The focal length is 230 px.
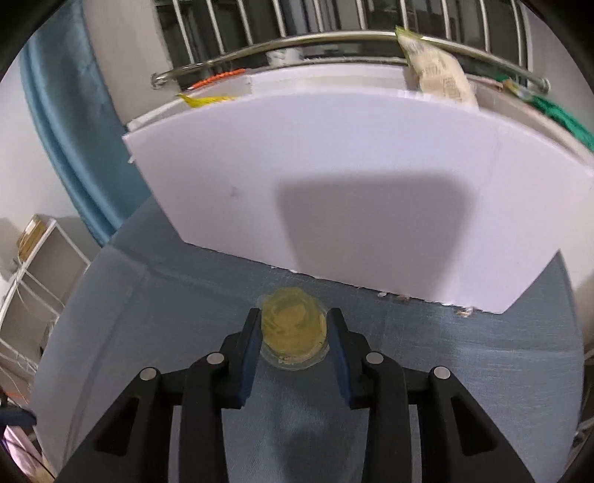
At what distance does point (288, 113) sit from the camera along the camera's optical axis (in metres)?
0.073

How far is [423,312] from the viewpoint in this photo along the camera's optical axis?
0.124m

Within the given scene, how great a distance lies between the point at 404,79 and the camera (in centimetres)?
16.6

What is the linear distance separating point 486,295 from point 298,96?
145 millimetres

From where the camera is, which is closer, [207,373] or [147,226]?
[207,373]

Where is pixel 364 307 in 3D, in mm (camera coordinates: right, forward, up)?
(44, 136, -32)

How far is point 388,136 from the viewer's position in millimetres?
66

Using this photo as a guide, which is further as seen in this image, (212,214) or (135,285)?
(135,285)

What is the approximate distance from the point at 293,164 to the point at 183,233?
0.141 m

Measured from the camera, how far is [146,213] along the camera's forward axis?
26.3 cm

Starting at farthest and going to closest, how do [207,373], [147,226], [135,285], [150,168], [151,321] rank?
[147,226]
[135,285]
[151,321]
[150,168]
[207,373]

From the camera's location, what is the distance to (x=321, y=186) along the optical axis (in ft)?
0.312

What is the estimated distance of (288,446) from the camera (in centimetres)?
8.9

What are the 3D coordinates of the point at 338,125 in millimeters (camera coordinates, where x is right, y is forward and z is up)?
(16, 70, 46)

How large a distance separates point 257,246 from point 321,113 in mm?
103

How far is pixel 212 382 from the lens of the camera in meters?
0.064

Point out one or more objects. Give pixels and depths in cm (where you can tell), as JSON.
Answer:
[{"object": "yellow jelly cup", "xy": [293, 327], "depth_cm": 11.6}, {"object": "white box", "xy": [334, 186], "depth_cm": 9.3}, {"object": "blue curtain", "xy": [67, 130]}]

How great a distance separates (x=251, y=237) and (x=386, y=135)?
10.6 centimetres
